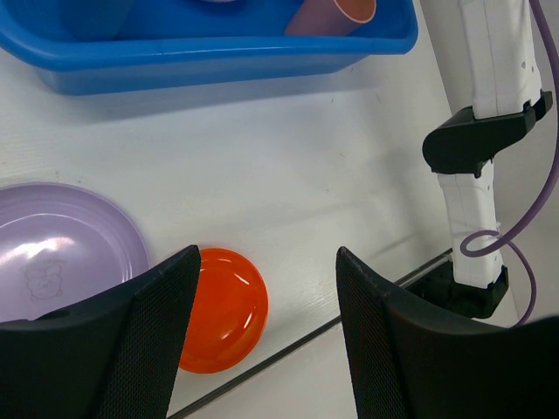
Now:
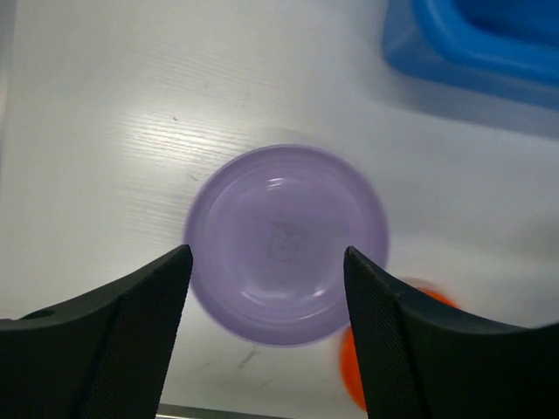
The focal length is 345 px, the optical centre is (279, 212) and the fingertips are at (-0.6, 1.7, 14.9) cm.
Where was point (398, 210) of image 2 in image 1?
[135, 200]
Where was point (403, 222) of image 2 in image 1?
[142, 206]
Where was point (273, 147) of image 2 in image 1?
out of view
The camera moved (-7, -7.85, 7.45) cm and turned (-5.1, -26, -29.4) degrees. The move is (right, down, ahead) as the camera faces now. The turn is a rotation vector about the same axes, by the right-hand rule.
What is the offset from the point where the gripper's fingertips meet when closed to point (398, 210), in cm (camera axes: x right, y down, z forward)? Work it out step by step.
In image 1: (135, 200)
Lens distortion: small
Without the rotation = (135, 200) rotated by (5.1, 26, 29.4) degrees = (322, 145)
Parallax in x = 322 - 398 = -76 px
Pixels from centre = 322 - 279 = 43 px
Depth = (focal length × move right - pixels from centre × move ahead) / parallax = (345 × (-7) - 43 × 7.45) / (-76) = (-2415 - 320.35) / (-76) = -2735.35 / (-76) = 36.0 cm
Right of the camera = (x - centre x) × depth / focal length = (398 - 279) × 36.0 / 345 = 12.4 cm
Down from the camera = (y - centre y) × depth / focal length = (210 - 212) × 36.0 / 345 = -0.2 cm
Offset = (right, down, depth) - fingertips = (12.4, -0.2, 36.0) - (-0.6, 1.7, 14.9) = (13.0, -1.9, 21.1) cm
Would the fingertips close on that exact spot? no
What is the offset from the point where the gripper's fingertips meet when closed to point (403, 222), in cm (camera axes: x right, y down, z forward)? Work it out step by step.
In image 1: (142, 206)
Lens distortion: small
Without the rotation = (142, 206) rotated by (5.1, 26, 29.4) degrees = (325, 153)
Parallax in x = 325 - 403 = -78 px
Pixels from centre = 325 - 279 = 46 px
Depth = (focal length × move right - pixels from centre × move ahead) / parallax = (345 × (-7) - 46 × 7.45) / (-78) = (-2415 - 342.7) / (-78) = -2757.7 / (-78) = 35.4 cm
Right of the camera = (x - centre x) × depth / focal length = (403 - 279) × 35.4 / 345 = 12.7 cm
Down from the camera = (y - centre y) × depth / focal length = (222 - 212) × 35.4 / 345 = 1.0 cm
Offset = (right, down, depth) - fingertips = (12.7, 1.0, 35.4) - (-0.6, 1.7, 14.9) = (13.3, -0.7, 20.5) cm
Would the fingertips close on that exact spot? no
